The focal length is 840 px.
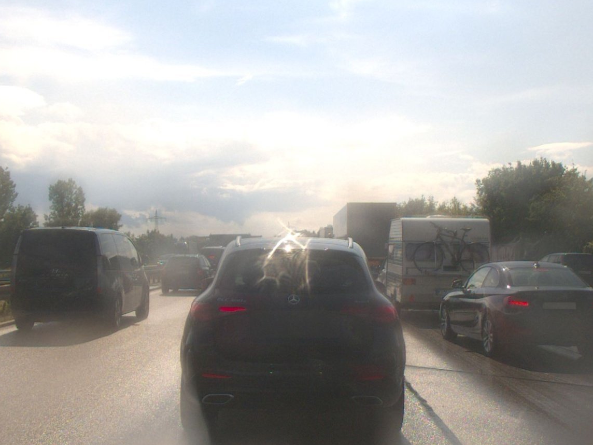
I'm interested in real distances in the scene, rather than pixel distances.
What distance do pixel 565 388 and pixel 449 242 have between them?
10196 mm

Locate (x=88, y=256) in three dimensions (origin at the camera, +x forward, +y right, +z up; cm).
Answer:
(1552, -385, -60)

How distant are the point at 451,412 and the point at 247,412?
2905 millimetres

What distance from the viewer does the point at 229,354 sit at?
6220 mm

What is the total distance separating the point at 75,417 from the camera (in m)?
7.78

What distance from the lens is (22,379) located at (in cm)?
1017

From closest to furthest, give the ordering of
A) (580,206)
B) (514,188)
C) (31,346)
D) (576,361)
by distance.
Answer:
(576,361) → (31,346) → (580,206) → (514,188)

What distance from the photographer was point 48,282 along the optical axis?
15.5 metres

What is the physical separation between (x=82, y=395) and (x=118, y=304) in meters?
7.59

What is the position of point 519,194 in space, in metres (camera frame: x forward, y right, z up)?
(64.69, 17.20, 2.08)

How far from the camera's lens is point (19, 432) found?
708 centimetres

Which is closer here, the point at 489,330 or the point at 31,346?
the point at 489,330

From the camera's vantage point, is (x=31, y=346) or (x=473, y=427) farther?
(x=31, y=346)

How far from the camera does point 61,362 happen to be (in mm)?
11861

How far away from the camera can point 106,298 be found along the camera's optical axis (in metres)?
15.5

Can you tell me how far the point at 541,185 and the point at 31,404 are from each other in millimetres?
61339

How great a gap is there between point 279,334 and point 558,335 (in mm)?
6968

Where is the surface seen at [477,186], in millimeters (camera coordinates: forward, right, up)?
(71958, 15571, 2936)

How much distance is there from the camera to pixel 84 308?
1539 cm

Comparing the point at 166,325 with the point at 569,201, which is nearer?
the point at 166,325

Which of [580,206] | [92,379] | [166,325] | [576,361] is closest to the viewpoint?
[92,379]

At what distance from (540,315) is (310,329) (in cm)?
663

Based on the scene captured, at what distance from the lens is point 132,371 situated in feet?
36.4
